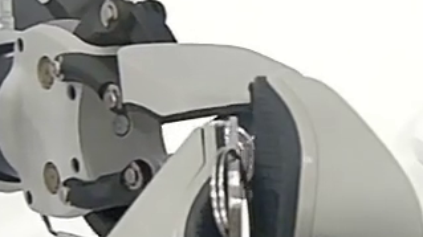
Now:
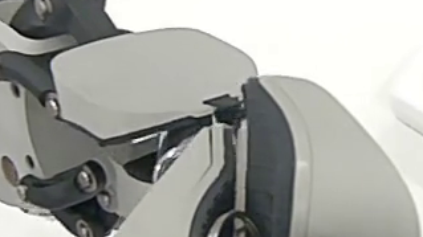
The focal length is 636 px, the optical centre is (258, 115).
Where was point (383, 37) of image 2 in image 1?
[405, 84]
